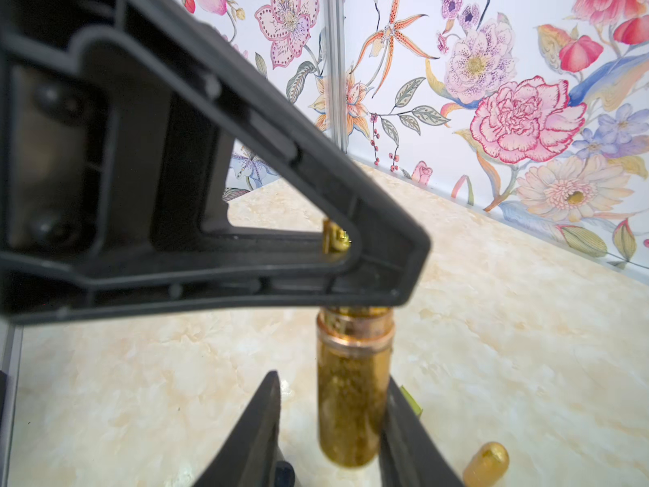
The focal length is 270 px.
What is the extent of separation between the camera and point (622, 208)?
400 millimetres

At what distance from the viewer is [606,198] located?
40.8 cm

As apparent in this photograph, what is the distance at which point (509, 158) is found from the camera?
48.6 centimetres

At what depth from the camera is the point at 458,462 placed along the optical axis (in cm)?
25.8

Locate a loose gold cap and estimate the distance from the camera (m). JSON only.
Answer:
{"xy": [486, 463], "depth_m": 0.210}

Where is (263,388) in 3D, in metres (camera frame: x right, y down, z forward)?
(-0.019, 0.042, 0.087)

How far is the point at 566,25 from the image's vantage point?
14.17 inches

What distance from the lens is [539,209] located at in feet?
1.593

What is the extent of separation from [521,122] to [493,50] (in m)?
0.121

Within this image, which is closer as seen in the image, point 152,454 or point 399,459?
point 399,459

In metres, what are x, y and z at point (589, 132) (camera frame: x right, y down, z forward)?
(0.389, -0.152, 0.391)

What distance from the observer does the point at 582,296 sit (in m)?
0.378

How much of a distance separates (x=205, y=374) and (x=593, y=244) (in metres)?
0.619

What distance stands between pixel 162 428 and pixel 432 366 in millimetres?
305

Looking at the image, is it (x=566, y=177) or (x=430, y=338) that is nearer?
(x=430, y=338)

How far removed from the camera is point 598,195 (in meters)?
0.413

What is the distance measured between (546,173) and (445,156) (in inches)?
7.14

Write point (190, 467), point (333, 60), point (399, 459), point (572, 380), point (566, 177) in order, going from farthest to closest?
point (333, 60)
point (566, 177)
point (572, 380)
point (190, 467)
point (399, 459)
